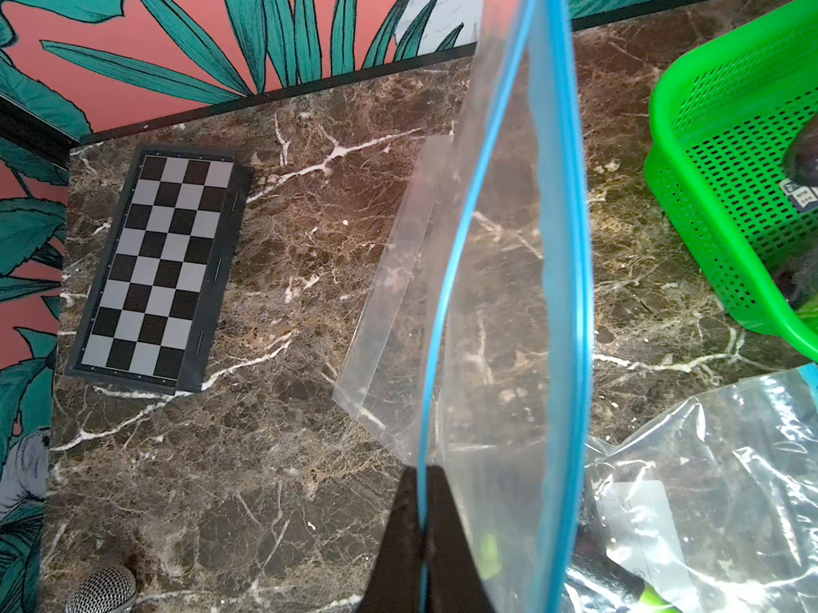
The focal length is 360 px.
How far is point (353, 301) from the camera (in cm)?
38.9
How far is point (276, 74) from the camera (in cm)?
46.8
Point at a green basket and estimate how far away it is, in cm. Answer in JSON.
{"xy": [742, 91], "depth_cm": 34.3}
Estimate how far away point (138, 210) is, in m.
0.400
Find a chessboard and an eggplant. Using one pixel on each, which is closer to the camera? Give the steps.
Chessboard: at (145, 335), depth ≈ 36.8 cm
Eggplant: at (806, 270), depth ≈ 30.5 cm
Compare the depths: 30.5 < 36.8
Closer: eggplant
